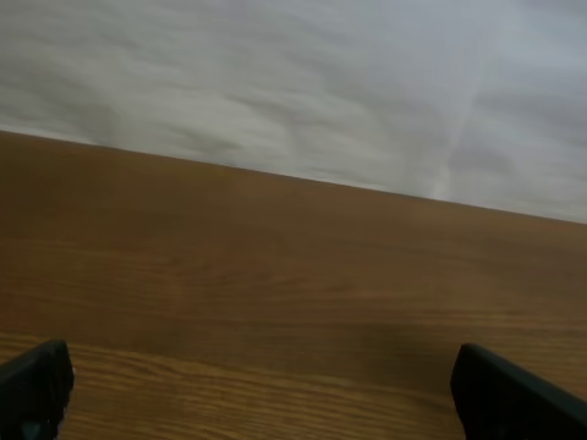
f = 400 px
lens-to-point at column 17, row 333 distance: 28.4 cm.
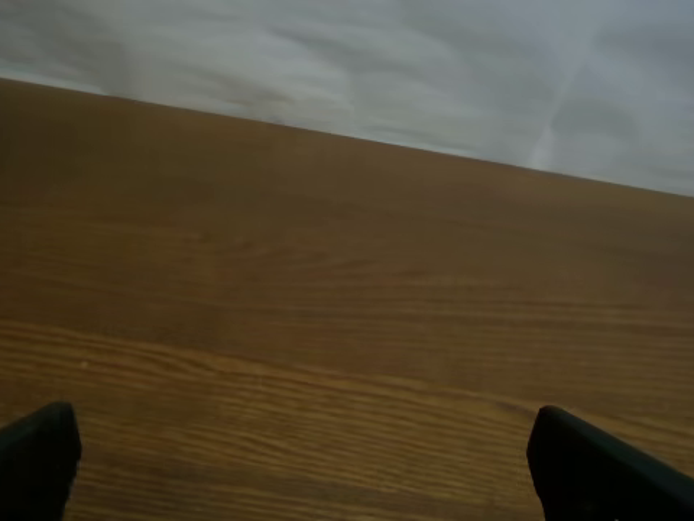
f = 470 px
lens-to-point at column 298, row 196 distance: 46.2 cm.
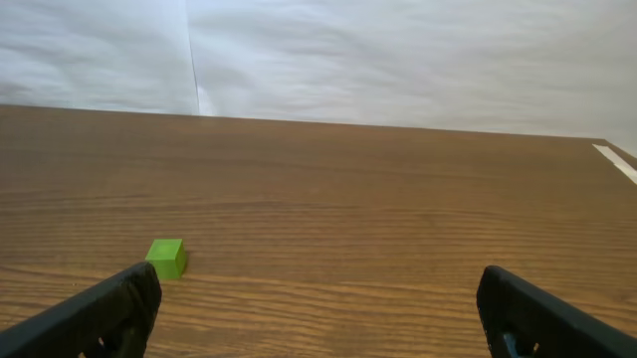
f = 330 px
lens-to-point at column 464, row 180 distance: 48.2 cm.
